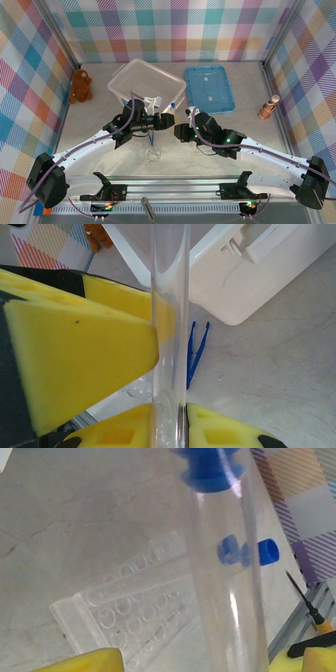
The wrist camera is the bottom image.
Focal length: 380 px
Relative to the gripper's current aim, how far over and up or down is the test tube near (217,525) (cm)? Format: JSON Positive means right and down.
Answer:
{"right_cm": 0.1, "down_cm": -4.2}
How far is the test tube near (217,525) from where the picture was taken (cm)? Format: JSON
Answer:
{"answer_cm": 7.0}
